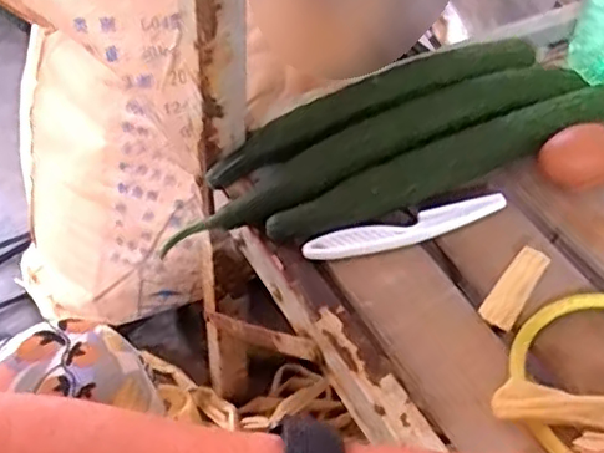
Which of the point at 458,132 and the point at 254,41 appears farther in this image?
the point at 254,41

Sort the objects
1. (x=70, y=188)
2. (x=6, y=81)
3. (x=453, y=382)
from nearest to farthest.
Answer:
1. (x=453, y=382)
2. (x=70, y=188)
3. (x=6, y=81)

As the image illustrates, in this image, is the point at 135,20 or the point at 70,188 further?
the point at 70,188

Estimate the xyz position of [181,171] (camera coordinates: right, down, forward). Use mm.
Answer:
(-107, -49, 651)

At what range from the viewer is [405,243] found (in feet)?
1.495

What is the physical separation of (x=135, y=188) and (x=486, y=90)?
333mm

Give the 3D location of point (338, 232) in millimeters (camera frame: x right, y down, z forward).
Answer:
(22, 3, 450)

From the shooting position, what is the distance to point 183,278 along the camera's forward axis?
739 millimetres

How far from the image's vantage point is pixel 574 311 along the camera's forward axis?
0.425 m

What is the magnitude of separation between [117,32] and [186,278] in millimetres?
278

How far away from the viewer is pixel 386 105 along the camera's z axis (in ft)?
1.636

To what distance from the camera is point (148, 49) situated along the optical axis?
0.553 m

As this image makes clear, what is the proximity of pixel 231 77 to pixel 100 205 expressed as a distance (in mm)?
296

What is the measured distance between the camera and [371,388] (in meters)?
0.392

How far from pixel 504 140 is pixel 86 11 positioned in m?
0.312

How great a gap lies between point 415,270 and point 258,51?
0.789 ft

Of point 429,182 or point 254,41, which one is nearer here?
point 429,182

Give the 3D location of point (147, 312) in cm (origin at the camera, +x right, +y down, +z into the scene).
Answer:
(-16.7, 9.4, 79.6)

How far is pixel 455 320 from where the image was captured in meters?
0.425

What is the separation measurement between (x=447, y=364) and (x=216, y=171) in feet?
0.623

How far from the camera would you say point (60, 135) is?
69.6 centimetres

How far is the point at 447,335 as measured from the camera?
1.372 ft

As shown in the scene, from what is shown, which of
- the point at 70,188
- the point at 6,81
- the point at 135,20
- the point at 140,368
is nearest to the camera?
the point at 140,368
